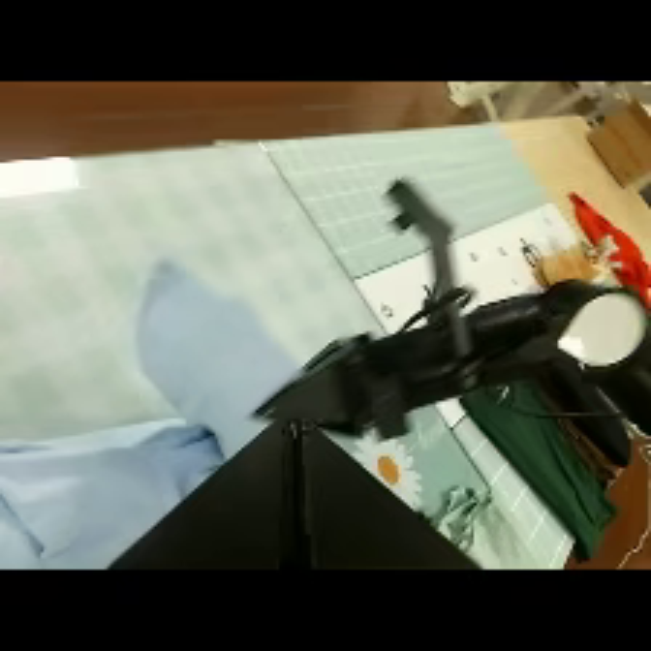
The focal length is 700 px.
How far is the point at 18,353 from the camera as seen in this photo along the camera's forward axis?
623mm

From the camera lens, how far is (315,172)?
1.136 metres

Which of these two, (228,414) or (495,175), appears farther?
(495,175)

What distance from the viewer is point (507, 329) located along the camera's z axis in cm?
54.8

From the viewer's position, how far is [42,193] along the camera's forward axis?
73.1cm

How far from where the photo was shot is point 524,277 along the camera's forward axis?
1509 mm

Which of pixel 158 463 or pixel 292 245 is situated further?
pixel 292 245

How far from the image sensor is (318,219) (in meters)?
1.074

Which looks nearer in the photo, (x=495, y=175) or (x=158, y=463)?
(x=158, y=463)

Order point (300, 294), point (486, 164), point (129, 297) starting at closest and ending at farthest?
point (129, 297) < point (300, 294) < point (486, 164)

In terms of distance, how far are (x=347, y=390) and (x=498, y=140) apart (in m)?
1.503

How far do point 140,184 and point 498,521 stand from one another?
2.057ft

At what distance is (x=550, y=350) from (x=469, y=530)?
41.4 cm

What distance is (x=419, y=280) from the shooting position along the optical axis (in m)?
1.194

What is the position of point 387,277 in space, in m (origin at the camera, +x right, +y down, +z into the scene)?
(0.137, -0.096, 1.126)

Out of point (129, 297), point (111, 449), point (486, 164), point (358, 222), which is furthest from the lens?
point (486, 164)

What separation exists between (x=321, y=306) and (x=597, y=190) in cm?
170.7

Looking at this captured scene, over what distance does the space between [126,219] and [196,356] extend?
180mm

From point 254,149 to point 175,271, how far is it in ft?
1.065

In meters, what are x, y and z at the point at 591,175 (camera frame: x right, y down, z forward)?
(0.979, -0.548, 2.369)

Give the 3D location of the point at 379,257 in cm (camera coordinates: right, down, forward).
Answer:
(12.4, -13.0, 114.1)

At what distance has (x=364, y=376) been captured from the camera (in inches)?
22.04

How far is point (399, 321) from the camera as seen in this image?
3.553 feet
